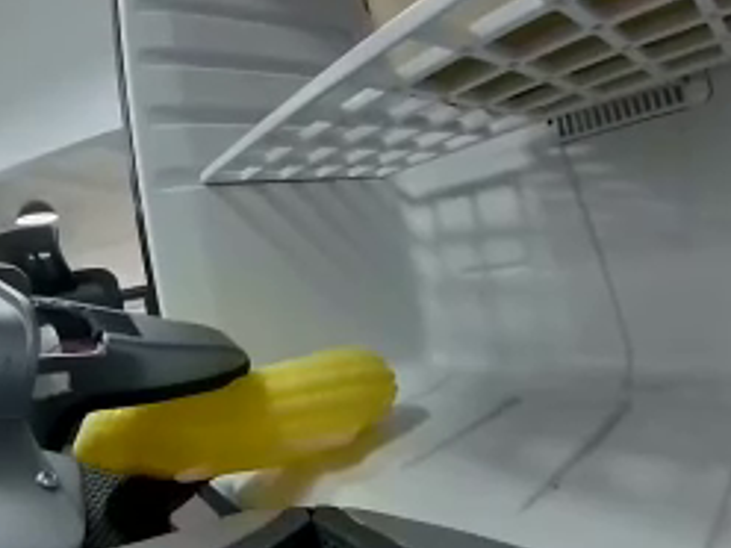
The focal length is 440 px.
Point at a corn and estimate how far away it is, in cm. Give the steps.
Position in the image: (302, 408)
Edges: (226, 386), (249, 469)
Size in the image = sqrt((249 - 226)^2 + (469 - 386)^2) = 86 px
Real size: about 3.9 cm
Distance from the camera = focal length * real size / size in the image = 440 * 3.9 / 86 = 20.0 cm
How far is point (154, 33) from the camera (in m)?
0.263
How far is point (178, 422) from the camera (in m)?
0.186
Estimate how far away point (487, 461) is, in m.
0.193
